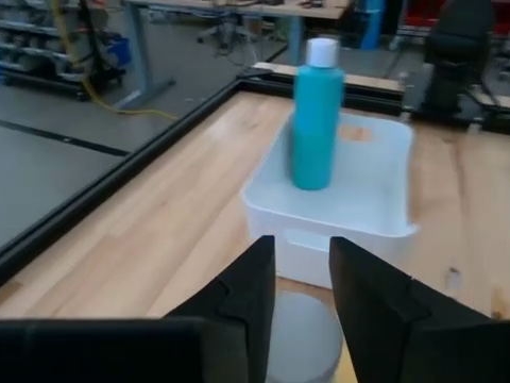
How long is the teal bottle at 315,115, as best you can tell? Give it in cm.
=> Maybe 16.4 cm.
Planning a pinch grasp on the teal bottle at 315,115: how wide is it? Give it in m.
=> About 0.046 m, judging by the image.
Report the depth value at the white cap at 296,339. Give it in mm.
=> The white cap at 296,339 sits about 91 mm away.
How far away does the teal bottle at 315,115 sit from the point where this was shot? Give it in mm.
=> Maybe 351 mm.
